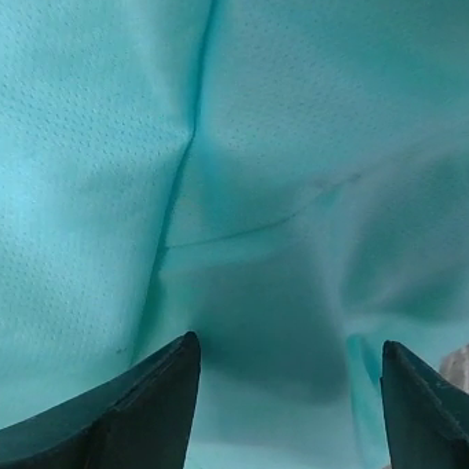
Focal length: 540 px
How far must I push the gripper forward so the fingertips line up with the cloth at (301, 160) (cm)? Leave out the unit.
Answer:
2.1
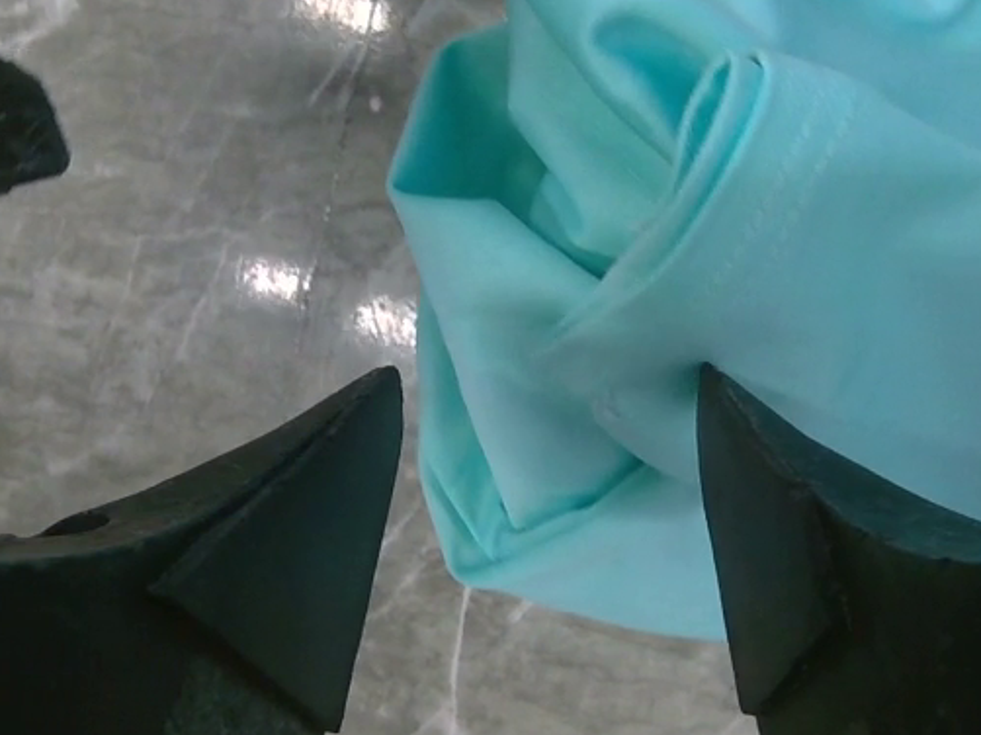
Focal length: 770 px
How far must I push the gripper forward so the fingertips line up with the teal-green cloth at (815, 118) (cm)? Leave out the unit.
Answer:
1.7
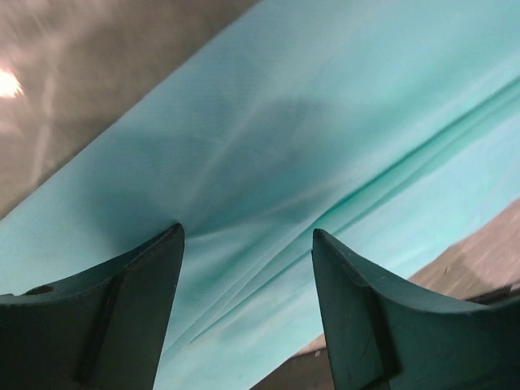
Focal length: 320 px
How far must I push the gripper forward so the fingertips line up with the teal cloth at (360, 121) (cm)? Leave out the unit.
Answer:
4.8
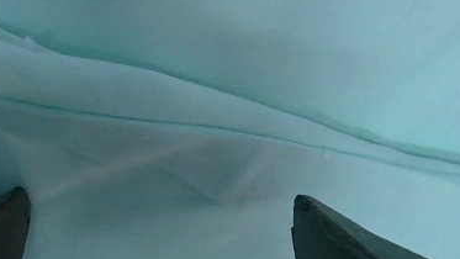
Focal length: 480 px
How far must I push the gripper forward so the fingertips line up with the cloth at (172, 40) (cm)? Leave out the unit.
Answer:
3.8
